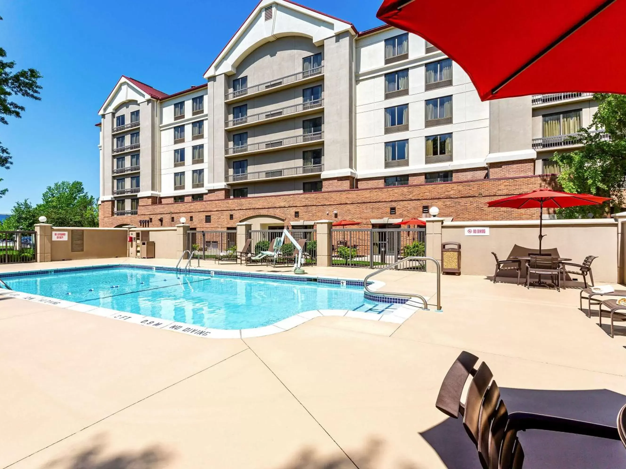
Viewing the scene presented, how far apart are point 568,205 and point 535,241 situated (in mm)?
1930

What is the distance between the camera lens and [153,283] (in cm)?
1089

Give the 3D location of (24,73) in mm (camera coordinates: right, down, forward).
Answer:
(-15098, -8412, 15512)

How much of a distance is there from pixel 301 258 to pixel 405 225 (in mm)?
10602

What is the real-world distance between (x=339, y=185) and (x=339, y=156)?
2287 millimetres

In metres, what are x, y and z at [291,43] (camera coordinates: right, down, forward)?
(-1.91, -16.71, 27.02)

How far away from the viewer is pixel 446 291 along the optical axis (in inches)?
315

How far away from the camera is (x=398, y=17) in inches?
80.2

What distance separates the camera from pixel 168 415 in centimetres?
246

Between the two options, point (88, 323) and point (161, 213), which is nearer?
point (88, 323)

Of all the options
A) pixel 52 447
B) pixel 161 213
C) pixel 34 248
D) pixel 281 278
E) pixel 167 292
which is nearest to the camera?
pixel 52 447

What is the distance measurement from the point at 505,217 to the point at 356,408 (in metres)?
19.3

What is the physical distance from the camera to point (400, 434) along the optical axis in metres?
2.28

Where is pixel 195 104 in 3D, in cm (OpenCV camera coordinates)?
(-1271, -1399, 3285)

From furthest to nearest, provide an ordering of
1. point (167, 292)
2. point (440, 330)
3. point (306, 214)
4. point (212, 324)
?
point (306, 214)
point (167, 292)
point (212, 324)
point (440, 330)

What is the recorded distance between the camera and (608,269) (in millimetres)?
9642

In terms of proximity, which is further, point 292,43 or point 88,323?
point 292,43

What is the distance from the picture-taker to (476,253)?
11.2m

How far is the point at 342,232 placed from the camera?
2151cm

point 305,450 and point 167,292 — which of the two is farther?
point 167,292

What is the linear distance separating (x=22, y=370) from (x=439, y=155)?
80.0ft

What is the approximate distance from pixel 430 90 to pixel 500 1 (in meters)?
24.1

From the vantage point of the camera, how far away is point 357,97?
25285mm
